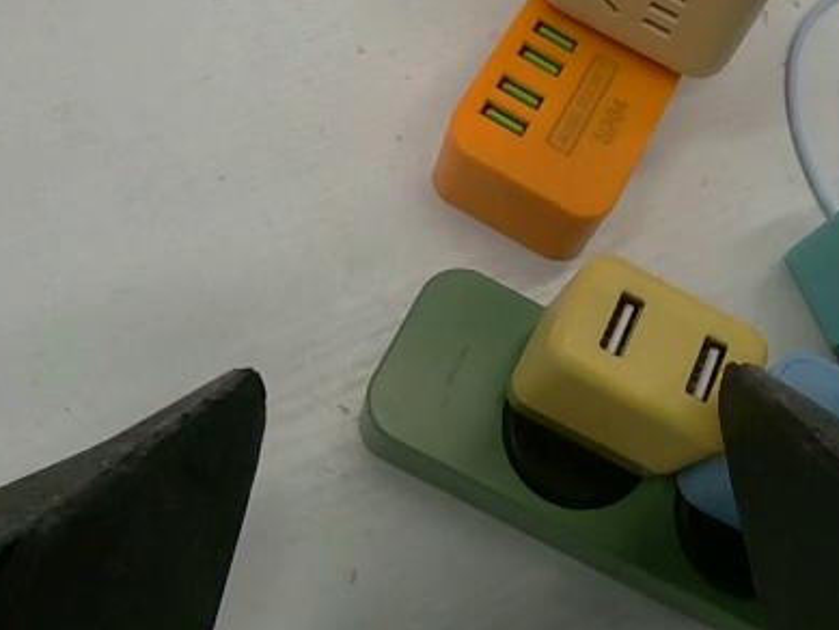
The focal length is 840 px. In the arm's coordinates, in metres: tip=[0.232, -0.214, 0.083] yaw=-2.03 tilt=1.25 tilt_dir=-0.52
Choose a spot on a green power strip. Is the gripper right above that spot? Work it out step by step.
Green power strip: pixel (432, 406)
Spot straight below the gripper: (461, 428)
Gap right in the image ~ -0.007 m
Gap up in the image ~ 0.005 m
Image right, in the arm's axes = (cos(yaw), sin(yaw)) = (cos(-2.03), sin(-2.03)) = (-0.443, -0.896)
Image up, in the arm's axes = (-sin(yaw), cos(yaw)) = (0.896, -0.443)
Move = gap right * image right + gap up * image up = -0.007 * (-0.443, -0.896) + 0.005 * (0.896, -0.443) = (0.008, 0.004) m
New position = tip + move = (0.232, -0.214) + (0.008, 0.004) = (0.240, -0.210) m
Length of the move = sqrt(0.008**2 + 0.004**2) = 0.009 m
Lined up (within 0.02 m)? 0.009 < 0.02, so yes
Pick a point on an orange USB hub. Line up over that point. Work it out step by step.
Orange USB hub: pixel (553, 126)
Spot straight below the gripper: (461, 428)
Gap right in the image ~ 0.021 m
Gap up in the image ~ 0.080 m
Image right, in the arm's axes = (cos(yaw), sin(yaw)) = (cos(-2.03), sin(-2.03)) = (-0.443, -0.896)
Image up, in the arm's axes = (-sin(yaw), cos(yaw)) = (0.896, -0.443)
Move = gap right * image right + gap up * image up = 0.021 * (-0.443, -0.896) + 0.080 * (0.896, -0.443) = (0.062, -0.054) m
New position = tip + move = (0.232, -0.214) + (0.062, -0.054) = (0.294, -0.268) m
Length of the move = sqrt(0.062**2 + (-0.054)**2) = 0.082 m
Lined up before moving (within 0.02 m)? 0.082 >= 0.02, so no
